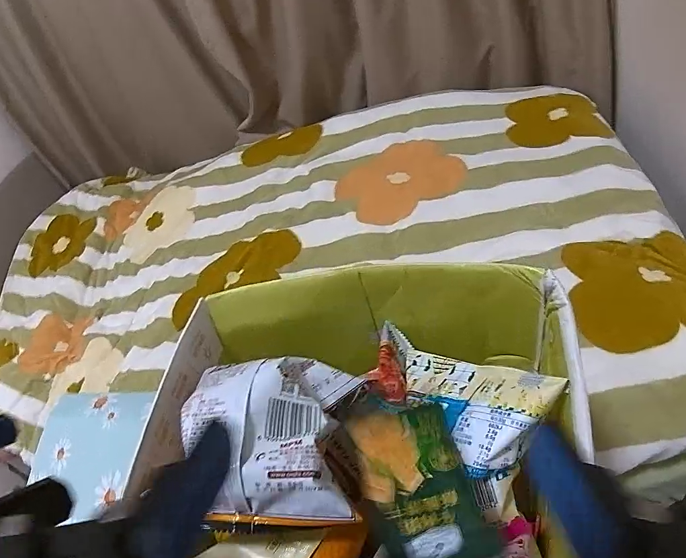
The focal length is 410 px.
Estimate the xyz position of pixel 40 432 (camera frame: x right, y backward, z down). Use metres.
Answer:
(-0.725, -0.728, 0.334)

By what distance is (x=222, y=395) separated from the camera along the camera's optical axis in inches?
7.85

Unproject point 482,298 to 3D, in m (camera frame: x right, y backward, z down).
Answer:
(0.089, -0.254, 0.012)

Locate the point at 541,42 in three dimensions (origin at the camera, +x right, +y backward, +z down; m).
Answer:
(0.575, -0.993, -0.736)

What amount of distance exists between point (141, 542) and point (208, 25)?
1.259m

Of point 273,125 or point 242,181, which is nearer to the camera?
point 242,181

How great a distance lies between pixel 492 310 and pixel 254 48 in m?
1.199

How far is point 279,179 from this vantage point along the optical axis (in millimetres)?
1060

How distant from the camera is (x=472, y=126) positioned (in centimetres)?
92.0

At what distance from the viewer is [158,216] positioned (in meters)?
1.135

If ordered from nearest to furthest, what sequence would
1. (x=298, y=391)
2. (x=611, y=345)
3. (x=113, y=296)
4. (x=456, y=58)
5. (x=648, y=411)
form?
(x=298, y=391) → (x=648, y=411) → (x=611, y=345) → (x=113, y=296) → (x=456, y=58)

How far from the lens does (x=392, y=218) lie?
2.615 feet

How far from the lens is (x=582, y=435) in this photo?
0.497ft

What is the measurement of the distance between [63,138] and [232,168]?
0.928 m

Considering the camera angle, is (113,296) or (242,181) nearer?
(113,296)

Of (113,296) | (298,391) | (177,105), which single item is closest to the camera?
(298,391)

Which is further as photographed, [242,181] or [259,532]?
[242,181]

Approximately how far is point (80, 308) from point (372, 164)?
2.978 feet

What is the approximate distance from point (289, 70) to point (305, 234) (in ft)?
2.147

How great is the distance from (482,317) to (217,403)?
175mm

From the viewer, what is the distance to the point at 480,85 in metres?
1.182

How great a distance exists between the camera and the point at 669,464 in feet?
1.150

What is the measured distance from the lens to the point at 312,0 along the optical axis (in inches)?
39.48
